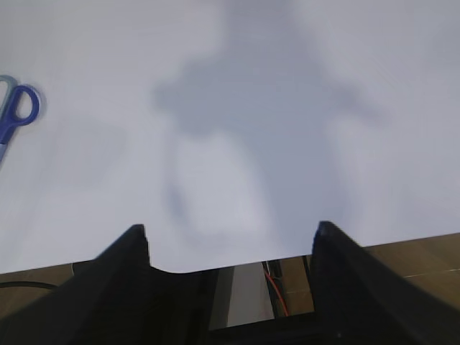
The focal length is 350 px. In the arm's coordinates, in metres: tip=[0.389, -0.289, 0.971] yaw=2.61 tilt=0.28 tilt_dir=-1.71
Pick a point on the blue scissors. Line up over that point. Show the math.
Blue scissors: pixel (10, 121)
Where the gripper would land: (248, 154)
Error right in the image ~ -0.205 m
Error up in the image ~ 0.027 m
Image right, in the arm's axes = (cos(yaw), sin(yaw)) = (cos(2.61), sin(2.61)) = (-0.862, 0.507)
Image up, in the arm's axes = (-sin(yaw), cos(yaw)) = (-0.507, -0.862)
Move = error right * image right + error up * image up = -0.205 * (-0.862, 0.507) + 0.027 * (-0.507, -0.862) = (0.163, -0.127) m
Goal = tip + move = (0.389, -0.289) + (0.163, -0.127) = (0.552, -0.416) m
Distance to move = sqrt(0.163**2 + (-0.127)**2) = 0.207 m
Lined up before moving (within 0.02 m)? 0.207 >= 0.02, so no
